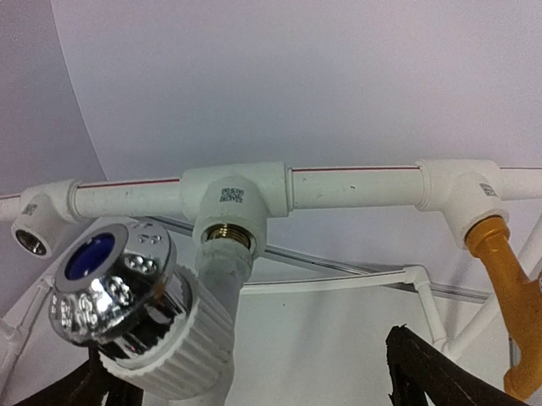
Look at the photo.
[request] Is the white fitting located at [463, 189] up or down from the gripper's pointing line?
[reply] up
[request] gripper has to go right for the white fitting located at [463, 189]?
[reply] Yep
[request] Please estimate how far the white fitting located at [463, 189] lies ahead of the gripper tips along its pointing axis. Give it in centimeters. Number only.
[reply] 7.9
